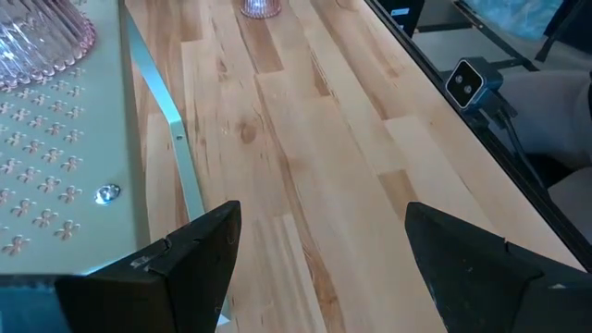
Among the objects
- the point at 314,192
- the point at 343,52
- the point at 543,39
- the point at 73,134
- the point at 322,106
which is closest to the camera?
the point at 73,134

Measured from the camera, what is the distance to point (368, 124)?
351mm

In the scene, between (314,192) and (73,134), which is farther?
(314,192)

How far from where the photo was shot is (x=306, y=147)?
1.080ft

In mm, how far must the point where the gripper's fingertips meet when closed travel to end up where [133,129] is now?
104

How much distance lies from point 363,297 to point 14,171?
0.229 meters

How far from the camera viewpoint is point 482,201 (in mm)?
292

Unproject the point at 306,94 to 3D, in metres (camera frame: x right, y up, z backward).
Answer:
(0.011, 0.095, -0.380)

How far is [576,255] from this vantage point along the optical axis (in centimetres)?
26.1

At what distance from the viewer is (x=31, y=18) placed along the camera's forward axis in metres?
0.153

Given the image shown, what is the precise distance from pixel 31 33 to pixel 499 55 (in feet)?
7.897

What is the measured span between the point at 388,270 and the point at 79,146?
23.2 cm

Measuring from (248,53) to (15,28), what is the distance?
1.002 feet

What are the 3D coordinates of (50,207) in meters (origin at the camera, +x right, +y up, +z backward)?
(-0.093, -0.014, -0.112)

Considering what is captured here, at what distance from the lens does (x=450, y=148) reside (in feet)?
1.088

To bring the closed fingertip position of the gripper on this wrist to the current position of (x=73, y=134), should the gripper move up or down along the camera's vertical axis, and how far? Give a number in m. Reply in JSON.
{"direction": "up", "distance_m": 0.035}

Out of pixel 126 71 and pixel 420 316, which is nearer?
pixel 126 71

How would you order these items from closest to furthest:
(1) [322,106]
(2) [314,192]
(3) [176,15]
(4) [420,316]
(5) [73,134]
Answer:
(5) [73,134], (4) [420,316], (2) [314,192], (1) [322,106], (3) [176,15]

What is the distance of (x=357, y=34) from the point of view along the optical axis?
46.4 centimetres

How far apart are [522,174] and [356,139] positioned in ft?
0.574

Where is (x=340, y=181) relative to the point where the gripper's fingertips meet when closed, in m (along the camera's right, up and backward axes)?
(0.033, 0.007, -0.194)

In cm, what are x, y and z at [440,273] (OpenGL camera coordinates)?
(4.1, -2.9, -8.5)

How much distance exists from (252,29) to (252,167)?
10.65 inches

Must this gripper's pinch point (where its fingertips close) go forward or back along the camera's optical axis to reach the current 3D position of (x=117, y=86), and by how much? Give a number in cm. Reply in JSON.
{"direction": "forward", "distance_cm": 4.3}

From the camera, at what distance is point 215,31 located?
464 mm

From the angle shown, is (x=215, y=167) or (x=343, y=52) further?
(x=343, y=52)

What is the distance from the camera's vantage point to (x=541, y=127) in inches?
27.41
